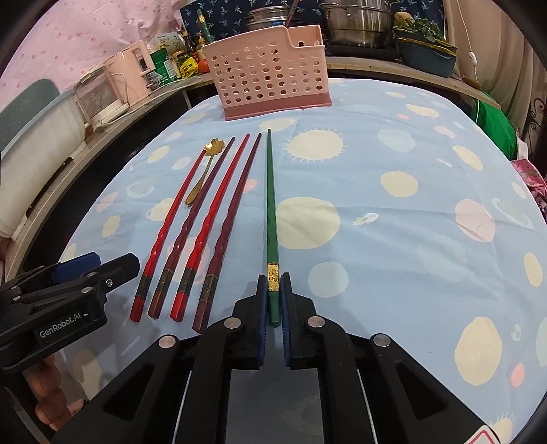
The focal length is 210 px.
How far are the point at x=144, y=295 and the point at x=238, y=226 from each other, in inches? 3.8 in
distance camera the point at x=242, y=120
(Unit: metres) 0.309 m
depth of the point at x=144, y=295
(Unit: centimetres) 14.1 cm
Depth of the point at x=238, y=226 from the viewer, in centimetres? 16.6 cm
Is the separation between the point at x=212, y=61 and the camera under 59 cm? yes
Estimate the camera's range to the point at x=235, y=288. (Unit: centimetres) 13.3 cm
